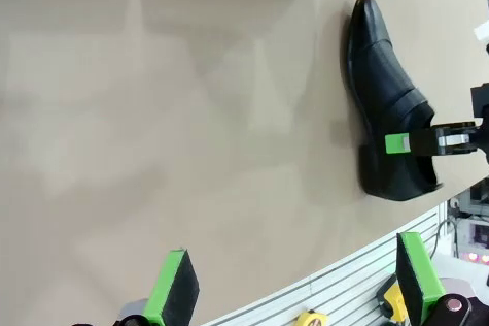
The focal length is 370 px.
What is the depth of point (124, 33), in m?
0.299
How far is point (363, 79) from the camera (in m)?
0.462
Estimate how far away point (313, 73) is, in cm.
44.9
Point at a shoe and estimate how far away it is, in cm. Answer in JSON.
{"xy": [393, 107], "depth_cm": 44.2}
